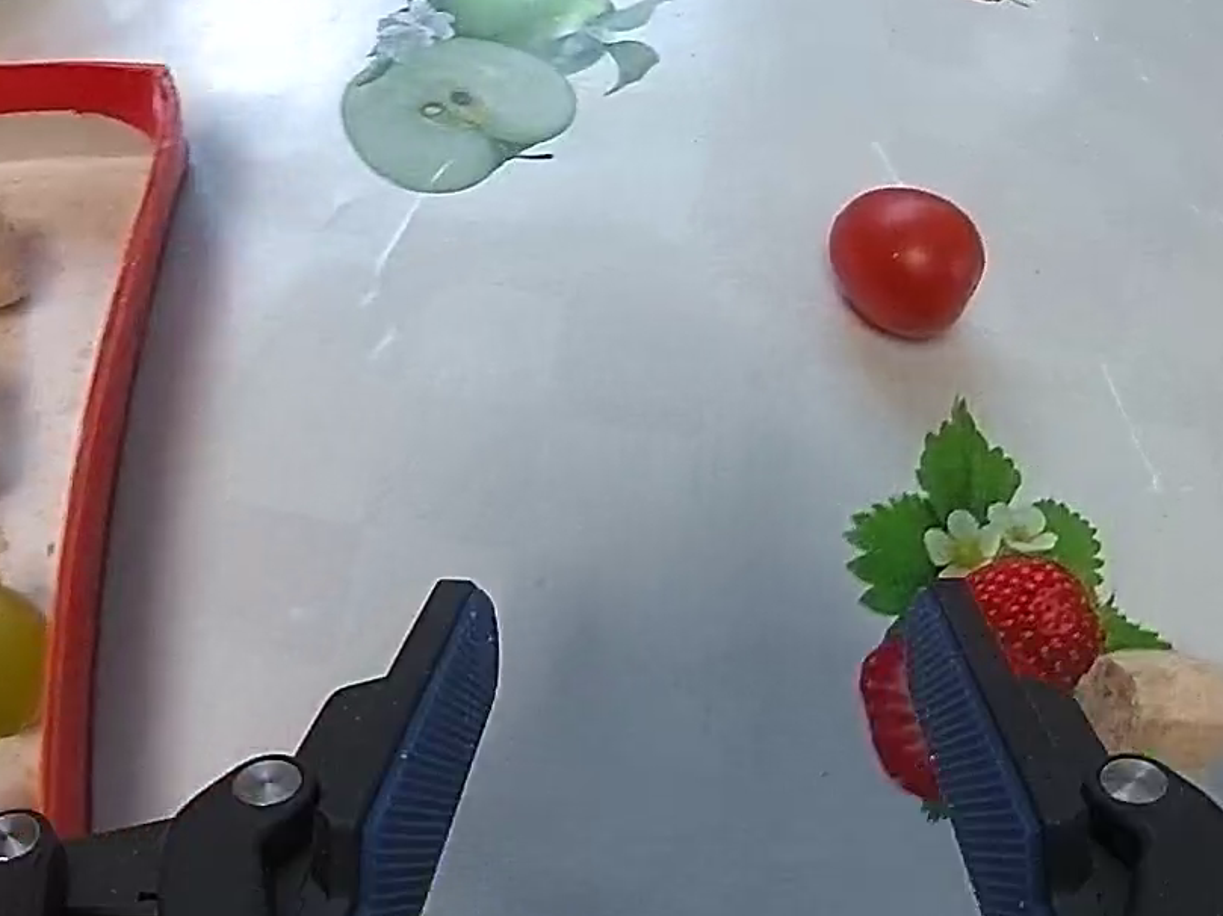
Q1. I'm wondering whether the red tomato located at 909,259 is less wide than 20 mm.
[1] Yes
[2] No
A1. [2] No

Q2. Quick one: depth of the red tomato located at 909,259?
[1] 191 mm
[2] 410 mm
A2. [1] 191 mm

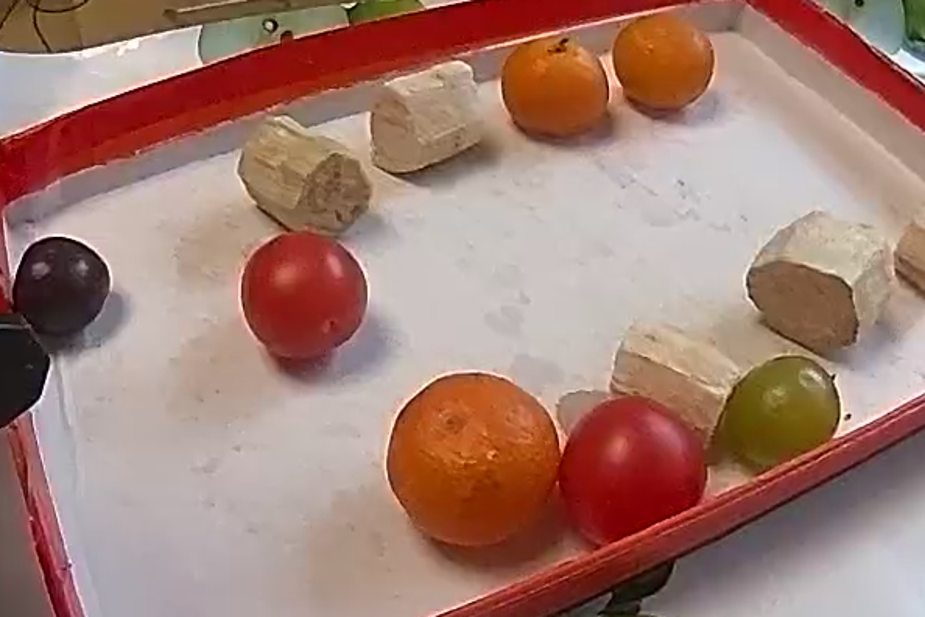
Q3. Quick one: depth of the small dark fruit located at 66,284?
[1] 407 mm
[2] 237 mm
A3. [2] 237 mm

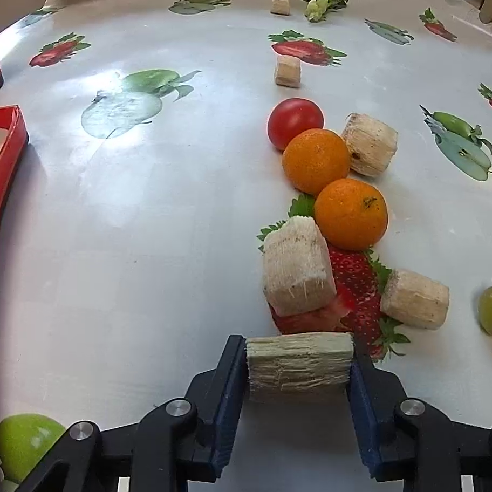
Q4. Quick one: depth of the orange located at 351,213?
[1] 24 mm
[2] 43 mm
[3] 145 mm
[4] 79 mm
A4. [3] 145 mm

